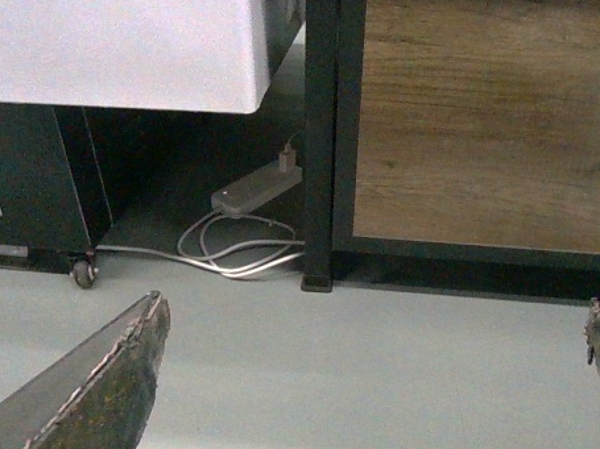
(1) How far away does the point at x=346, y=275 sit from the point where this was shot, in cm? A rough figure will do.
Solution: 93
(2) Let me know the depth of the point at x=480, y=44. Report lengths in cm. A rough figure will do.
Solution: 64
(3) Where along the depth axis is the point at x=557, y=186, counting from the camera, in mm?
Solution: 731
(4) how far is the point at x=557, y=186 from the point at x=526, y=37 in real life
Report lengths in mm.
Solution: 224
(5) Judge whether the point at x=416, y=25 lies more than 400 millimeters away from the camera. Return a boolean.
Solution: True
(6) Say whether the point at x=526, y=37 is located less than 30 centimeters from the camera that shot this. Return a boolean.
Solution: False
